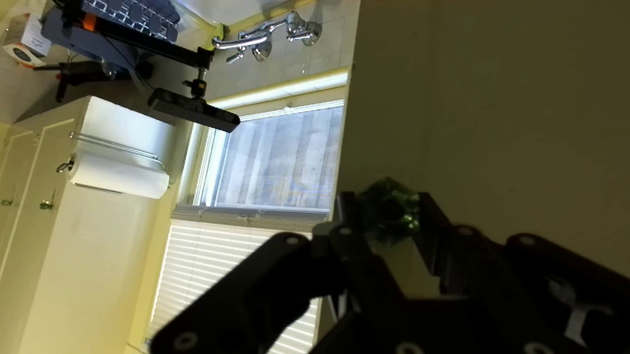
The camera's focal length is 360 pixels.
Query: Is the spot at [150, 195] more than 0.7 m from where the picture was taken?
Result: Yes.
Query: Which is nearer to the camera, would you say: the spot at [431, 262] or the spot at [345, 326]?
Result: The spot at [345, 326].
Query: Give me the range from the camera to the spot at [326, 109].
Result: Around 0.976 m.
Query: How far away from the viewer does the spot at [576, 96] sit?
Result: Around 0.234 m.
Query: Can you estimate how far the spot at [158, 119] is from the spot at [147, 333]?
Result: Around 0.747 m.
